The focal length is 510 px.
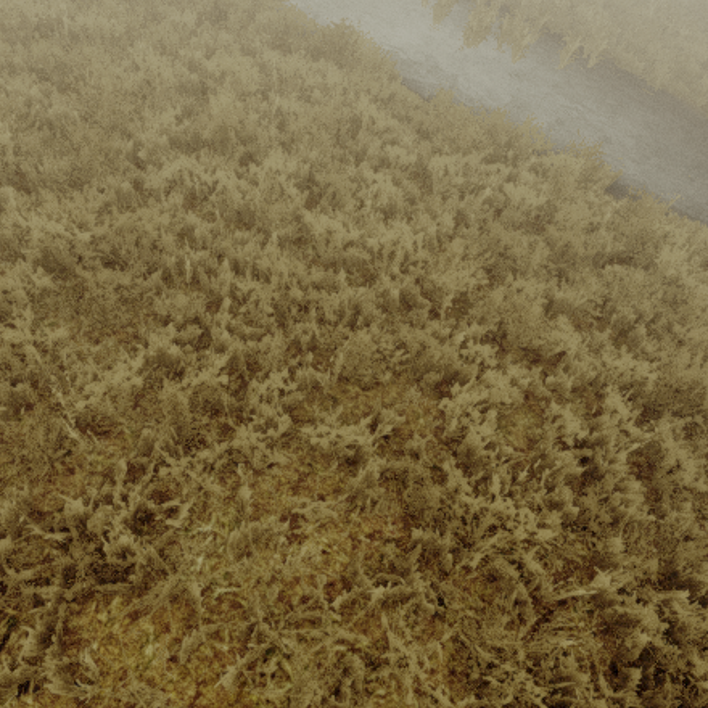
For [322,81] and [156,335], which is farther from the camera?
[322,81]

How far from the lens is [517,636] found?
12.4ft

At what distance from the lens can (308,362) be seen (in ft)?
14.8

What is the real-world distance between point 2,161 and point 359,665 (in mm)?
5481

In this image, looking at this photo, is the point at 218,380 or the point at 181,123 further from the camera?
the point at 181,123

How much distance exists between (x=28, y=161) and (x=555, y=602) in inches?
241

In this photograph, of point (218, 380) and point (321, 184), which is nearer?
point (218, 380)

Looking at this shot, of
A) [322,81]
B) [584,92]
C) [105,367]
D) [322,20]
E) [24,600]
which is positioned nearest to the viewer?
[24,600]

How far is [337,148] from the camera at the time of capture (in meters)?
6.07

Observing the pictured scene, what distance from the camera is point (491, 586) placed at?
3.92m

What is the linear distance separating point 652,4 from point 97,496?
1690 centimetres

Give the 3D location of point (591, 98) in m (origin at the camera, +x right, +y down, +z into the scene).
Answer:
(4.74, -5.10, 9.59)

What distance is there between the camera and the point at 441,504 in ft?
13.4

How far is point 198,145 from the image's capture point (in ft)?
19.8

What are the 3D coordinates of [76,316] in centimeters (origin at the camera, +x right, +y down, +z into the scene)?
(-232, -34, 445)

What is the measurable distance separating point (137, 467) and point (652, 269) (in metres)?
6.13

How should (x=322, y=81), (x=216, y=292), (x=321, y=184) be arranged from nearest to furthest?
(x=216, y=292), (x=321, y=184), (x=322, y=81)

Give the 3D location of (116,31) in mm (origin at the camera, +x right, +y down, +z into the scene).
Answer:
(-3035, -4151, 6388)

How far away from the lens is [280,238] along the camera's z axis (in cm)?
530

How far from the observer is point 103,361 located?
4.29 meters

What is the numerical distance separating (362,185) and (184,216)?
2.06 m

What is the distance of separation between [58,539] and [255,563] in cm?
120

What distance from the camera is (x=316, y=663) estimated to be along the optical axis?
345cm
